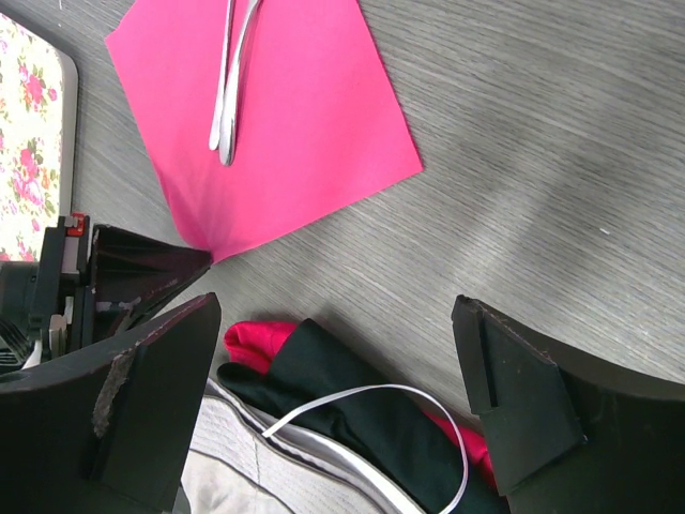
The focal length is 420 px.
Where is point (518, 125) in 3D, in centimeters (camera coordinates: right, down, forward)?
(8.1, -6.1, 19.5)

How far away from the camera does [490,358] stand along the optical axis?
0.118m

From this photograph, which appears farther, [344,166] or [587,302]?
[344,166]

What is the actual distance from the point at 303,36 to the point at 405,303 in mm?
166

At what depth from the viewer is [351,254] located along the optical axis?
0.849 ft

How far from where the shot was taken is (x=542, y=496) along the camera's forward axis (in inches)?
3.45

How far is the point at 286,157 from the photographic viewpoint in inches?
10.47

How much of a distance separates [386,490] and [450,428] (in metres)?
0.054

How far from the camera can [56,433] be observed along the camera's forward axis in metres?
0.067

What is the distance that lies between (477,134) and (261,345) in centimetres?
20.0

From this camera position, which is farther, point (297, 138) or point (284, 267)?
point (284, 267)

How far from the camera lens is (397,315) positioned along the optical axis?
0.252 meters

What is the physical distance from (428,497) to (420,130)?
199 mm

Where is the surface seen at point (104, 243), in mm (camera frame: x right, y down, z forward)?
(-157, -8, 272)

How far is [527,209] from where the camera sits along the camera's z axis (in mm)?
201

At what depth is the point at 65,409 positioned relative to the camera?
69mm

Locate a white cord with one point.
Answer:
(375, 388)

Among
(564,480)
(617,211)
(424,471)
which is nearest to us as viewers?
(564,480)
